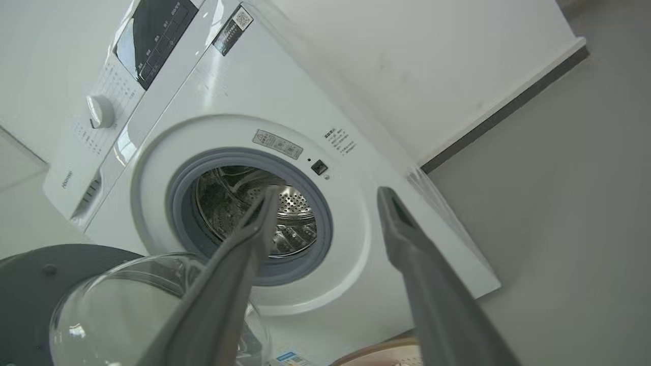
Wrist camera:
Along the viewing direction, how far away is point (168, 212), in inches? Looks like 21.1 in.
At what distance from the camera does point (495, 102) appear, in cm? Looks like 91.0 cm.
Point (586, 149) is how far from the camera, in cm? 61.8 cm.
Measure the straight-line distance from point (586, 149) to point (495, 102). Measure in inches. The distance is about 14.1 in.
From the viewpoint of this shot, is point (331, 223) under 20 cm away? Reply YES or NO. NO
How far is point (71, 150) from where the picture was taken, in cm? Estimated at 46.8 cm.
